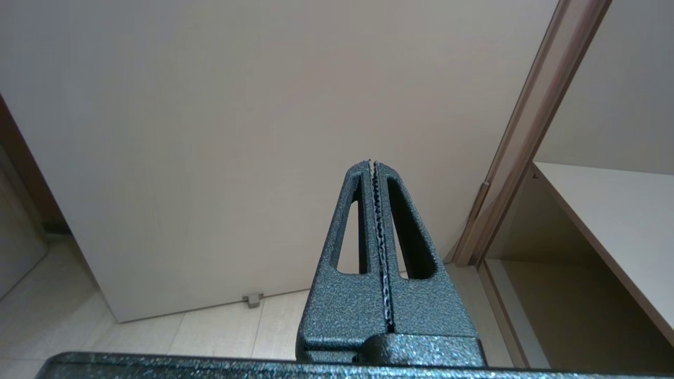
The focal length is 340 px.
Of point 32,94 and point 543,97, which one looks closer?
point 32,94

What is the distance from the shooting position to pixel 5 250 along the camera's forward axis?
33.21 inches

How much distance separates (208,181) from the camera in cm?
65.2

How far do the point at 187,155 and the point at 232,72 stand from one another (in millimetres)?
174

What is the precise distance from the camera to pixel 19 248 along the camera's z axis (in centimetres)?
88.0

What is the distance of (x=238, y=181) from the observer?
2.191ft

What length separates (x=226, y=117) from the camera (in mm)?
588

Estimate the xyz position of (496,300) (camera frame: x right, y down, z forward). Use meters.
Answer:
(0.439, 0.313, 0.953)

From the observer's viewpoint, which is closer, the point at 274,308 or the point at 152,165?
the point at 152,165

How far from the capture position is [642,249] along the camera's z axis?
0.57m

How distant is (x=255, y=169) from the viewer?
0.66m

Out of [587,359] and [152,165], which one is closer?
[152,165]

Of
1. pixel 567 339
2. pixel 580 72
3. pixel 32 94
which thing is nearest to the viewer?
pixel 32 94

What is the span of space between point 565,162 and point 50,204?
4.605 feet

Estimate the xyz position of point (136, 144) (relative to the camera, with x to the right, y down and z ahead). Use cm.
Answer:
(-35.0, -7.8, 57.6)

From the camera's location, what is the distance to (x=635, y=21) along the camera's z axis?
58.7 cm

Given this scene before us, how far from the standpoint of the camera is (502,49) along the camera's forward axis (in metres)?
0.63

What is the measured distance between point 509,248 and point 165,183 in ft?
3.06

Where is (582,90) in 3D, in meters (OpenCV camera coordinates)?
(0.484, -0.199, 0.674)

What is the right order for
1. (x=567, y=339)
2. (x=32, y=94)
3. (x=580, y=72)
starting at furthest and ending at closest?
1. (x=567, y=339)
2. (x=580, y=72)
3. (x=32, y=94)

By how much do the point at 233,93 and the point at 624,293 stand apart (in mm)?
1160

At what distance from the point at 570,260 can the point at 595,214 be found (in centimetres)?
46.8

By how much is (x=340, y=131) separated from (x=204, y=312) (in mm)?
579
